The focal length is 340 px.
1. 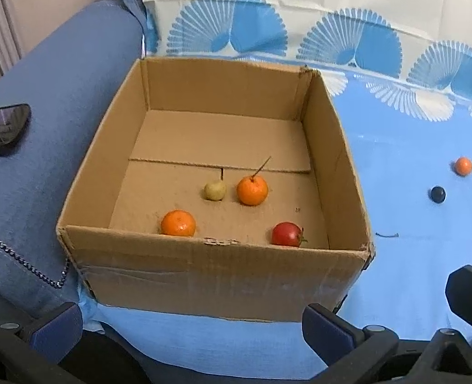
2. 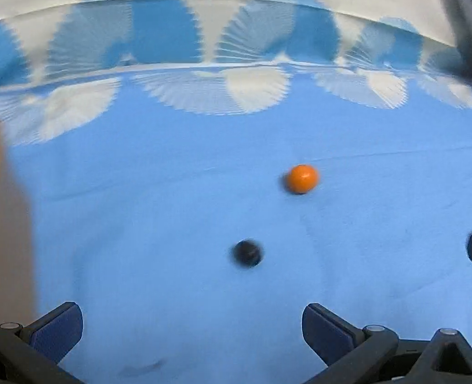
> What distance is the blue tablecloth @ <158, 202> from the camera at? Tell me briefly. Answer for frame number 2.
It's roughly 36.8 cm from the lens.
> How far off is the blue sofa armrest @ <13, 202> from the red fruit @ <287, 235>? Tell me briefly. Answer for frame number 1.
Somewhere around 28.8 cm.
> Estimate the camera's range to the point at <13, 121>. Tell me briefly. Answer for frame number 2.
Roughly 43.2 cm.
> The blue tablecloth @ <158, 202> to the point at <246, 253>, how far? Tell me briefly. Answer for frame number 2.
It's about 11.6 cm.
